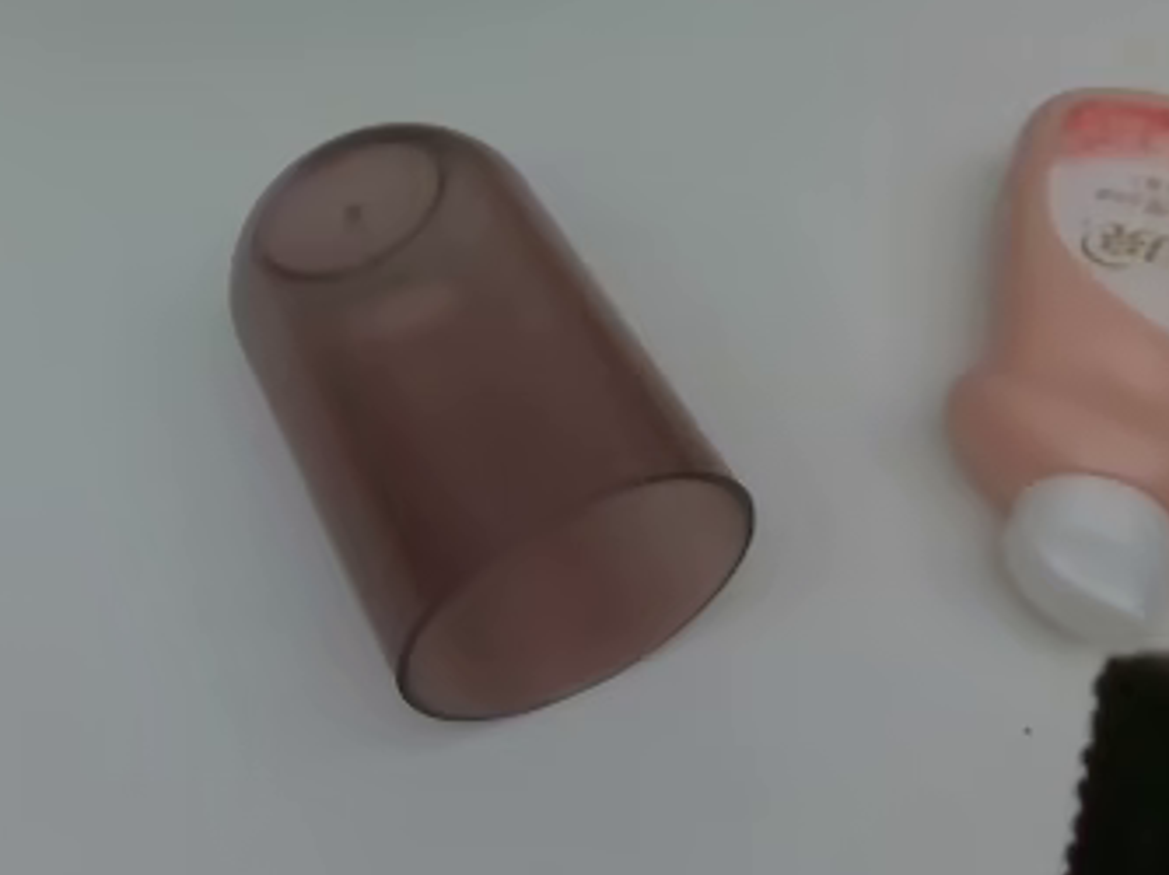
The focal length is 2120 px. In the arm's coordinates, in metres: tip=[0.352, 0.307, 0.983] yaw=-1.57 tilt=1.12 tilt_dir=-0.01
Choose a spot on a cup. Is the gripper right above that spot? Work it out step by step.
Cup: at (481, 421)
Where the gripper would land: below the image
Gap right in the image ≈ 0.026 m
Gap up in the image ≈ 0.135 m
Image right, in the arm's axes = (cos(yaw), sin(yaw)) = (cos(-1.57), sin(-1.57)) = (0.001, -1.000)
Image up, in the arm's axes = (-sin(yaw), cos(yaw)) = (1.000, 0.001)
Move = gap right × image right + gap up × image up = 0.026 × (0.001, -1.000) + 0.135 × (1.000, 0.001) = (0.135, -0.026) m
Target = tip + move = (0.352, 0.307) + (0.135, -0.026) = (0.487, 0.281) m
Distance to move = √(0.135² + (-0.026)²) = 0.137 m
Lined up (within 0.02 m)? 0.137 ≥ 0.02, so no
